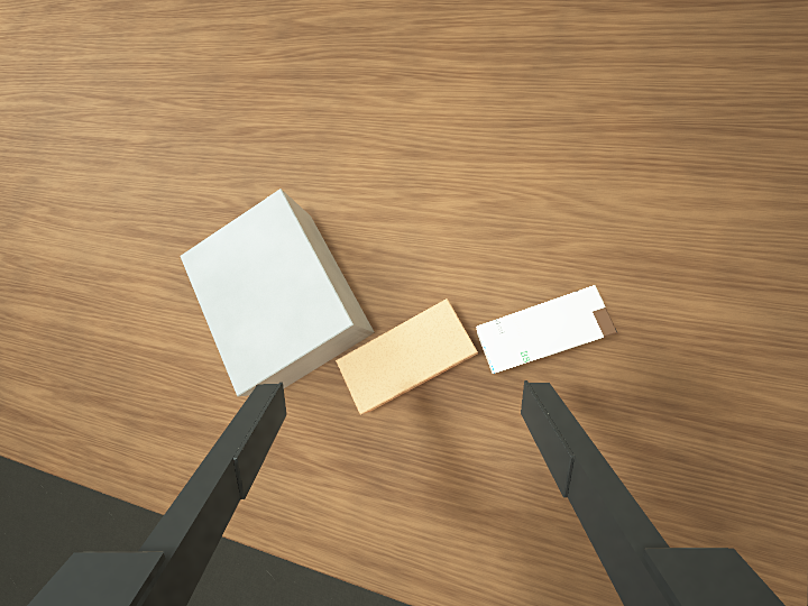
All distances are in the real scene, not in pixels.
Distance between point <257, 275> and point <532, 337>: 216 mm
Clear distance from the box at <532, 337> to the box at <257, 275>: 89 mm
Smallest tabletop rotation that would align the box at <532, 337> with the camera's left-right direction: 18°
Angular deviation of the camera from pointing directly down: 16°
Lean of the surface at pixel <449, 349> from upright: 90°
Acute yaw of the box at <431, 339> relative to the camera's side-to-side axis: 27°
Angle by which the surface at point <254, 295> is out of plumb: 90°
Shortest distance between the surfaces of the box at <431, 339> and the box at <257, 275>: 9 mm
